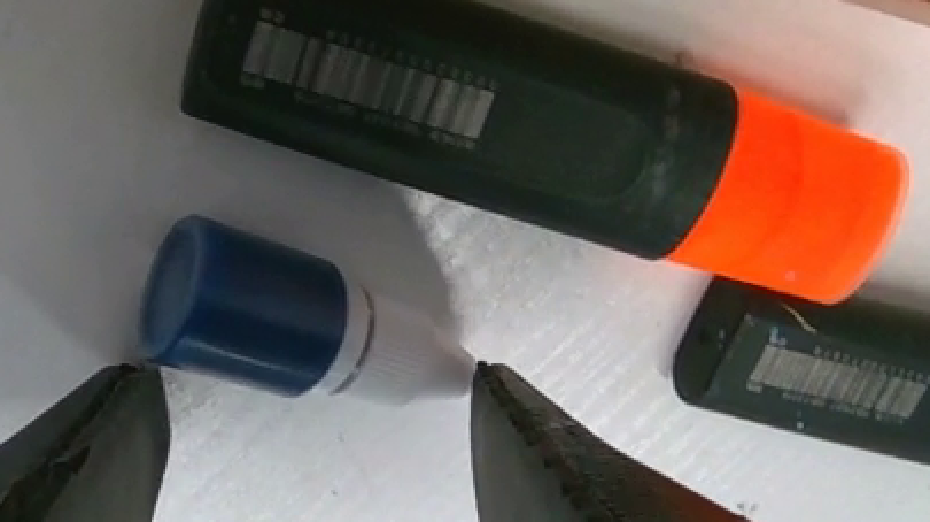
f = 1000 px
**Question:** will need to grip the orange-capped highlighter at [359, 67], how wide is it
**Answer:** About 2.5 cm

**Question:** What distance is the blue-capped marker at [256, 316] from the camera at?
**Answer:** About 13.1 cm

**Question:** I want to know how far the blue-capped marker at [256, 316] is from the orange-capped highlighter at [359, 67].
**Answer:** About 3.4 cm

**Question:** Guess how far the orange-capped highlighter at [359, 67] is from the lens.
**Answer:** About 12.4 cm

